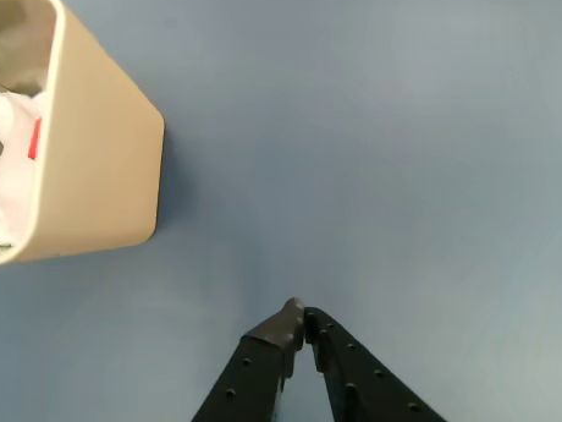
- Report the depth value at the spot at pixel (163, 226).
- about 0.200 m
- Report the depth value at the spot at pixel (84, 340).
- about 0.191 m
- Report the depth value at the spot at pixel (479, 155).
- about 0.215 m
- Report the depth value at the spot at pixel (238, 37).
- about 0.210 m
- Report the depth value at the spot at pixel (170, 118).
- about 0.204 m
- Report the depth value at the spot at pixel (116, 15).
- about 0.205 m
